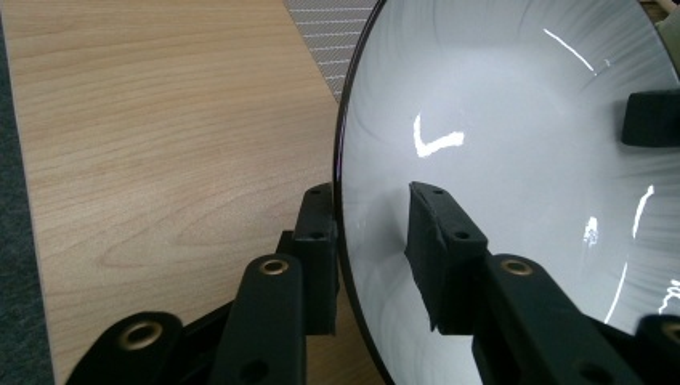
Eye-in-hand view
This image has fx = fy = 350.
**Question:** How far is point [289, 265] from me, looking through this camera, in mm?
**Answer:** 70 mm.

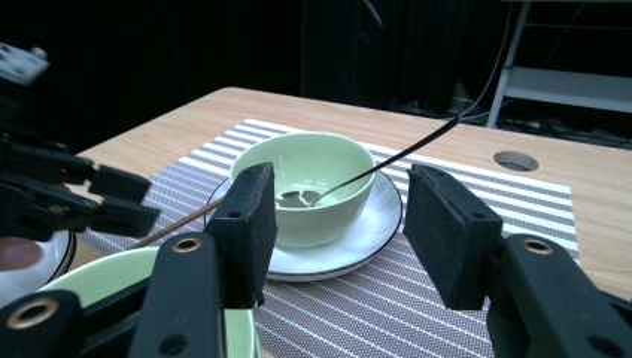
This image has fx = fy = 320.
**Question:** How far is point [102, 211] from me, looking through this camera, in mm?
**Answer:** 206 mm.

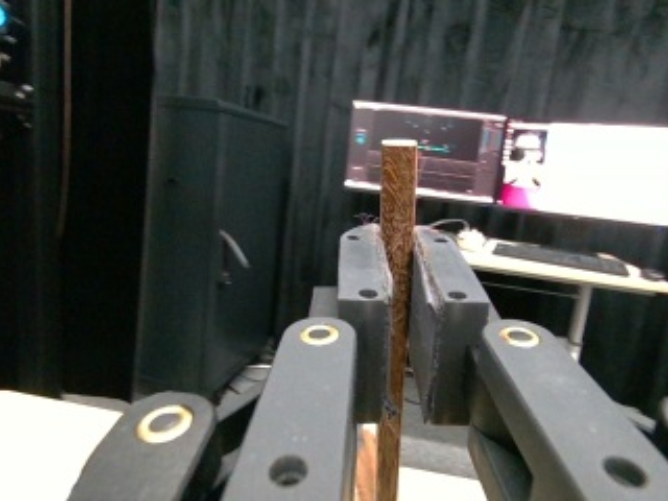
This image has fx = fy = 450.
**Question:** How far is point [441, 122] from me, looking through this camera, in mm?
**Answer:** 1777 mm.

